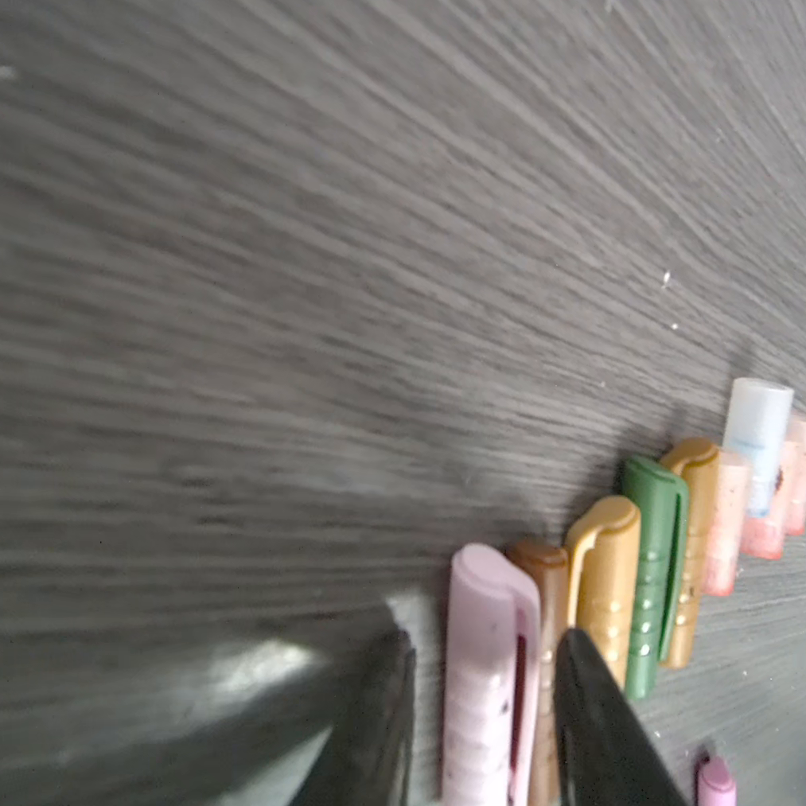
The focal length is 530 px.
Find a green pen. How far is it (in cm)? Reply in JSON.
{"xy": [655, 488], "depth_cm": 12.3}
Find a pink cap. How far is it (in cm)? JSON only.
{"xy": [713, 780], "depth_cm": 19.3}
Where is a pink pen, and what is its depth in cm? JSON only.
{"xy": [496, 597], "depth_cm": 9.4}
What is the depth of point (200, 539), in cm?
7.2
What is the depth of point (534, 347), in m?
0.104
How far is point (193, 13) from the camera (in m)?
0.061
